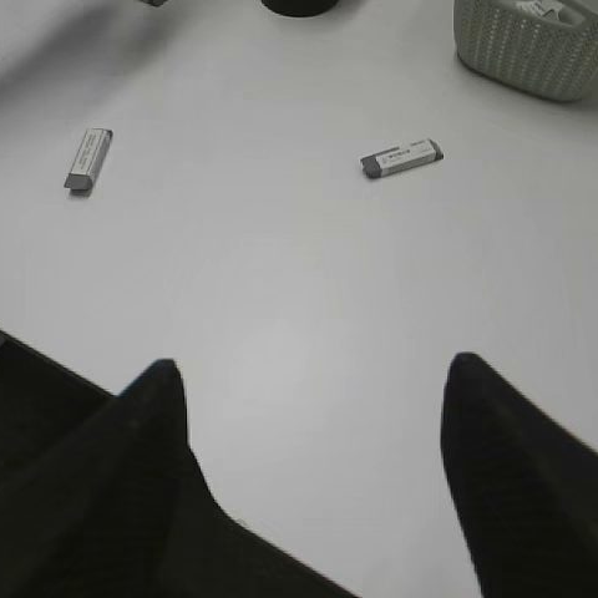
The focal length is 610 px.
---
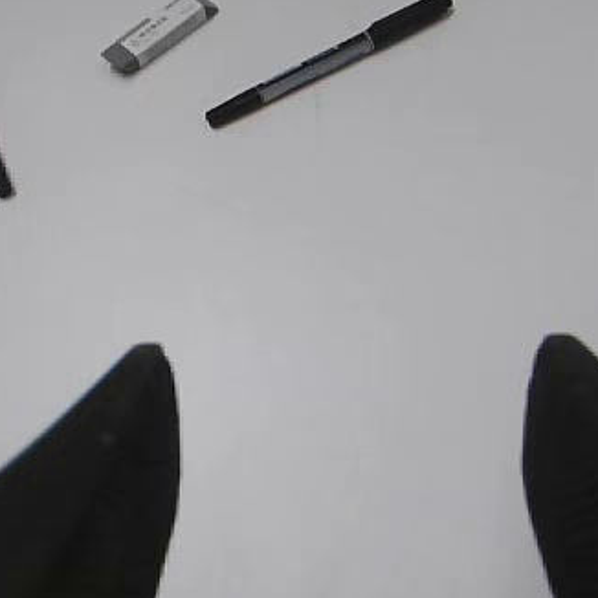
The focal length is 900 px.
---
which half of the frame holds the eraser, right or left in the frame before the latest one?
Right

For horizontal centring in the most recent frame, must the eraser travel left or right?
Right

